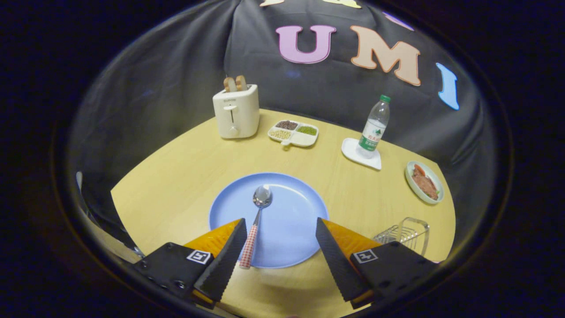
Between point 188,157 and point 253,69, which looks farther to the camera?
point 253,69

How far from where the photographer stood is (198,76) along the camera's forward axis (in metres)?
0.583

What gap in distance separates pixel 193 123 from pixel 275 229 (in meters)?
0.911

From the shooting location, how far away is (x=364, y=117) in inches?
23.25

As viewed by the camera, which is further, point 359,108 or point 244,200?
point 359,108

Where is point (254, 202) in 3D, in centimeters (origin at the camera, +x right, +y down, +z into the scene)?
(-6.2, 8.6, 26.9)

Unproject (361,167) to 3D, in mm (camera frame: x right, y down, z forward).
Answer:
(228, 8, 392)

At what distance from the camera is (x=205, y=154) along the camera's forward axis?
39.7 centimetres

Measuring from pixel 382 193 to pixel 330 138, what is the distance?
292 millimetres

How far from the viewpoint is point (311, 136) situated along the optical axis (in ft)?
1.579

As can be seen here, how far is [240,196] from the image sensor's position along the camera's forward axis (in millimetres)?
276

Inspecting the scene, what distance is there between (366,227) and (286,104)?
28.28 inches

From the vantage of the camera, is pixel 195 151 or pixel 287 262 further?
pixel 195 151

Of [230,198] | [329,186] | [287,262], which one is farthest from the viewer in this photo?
[329,186]

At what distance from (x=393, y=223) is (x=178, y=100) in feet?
3.717

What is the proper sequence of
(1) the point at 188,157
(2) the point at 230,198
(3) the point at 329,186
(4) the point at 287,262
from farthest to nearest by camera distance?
(1) the point at 188,157
(3) the point at 329,186
(2) the point at 230,198
(4) the point at 287,262

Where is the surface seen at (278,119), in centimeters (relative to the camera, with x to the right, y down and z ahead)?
(-3.0, -22.5, 60.5)

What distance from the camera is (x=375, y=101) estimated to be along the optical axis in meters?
0.510

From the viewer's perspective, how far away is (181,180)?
0.307 metres

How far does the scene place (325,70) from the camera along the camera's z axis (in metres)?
0.512

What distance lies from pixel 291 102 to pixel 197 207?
681mm

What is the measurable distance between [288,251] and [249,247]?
0.216 ft

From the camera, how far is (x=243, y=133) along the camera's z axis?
45.6cm
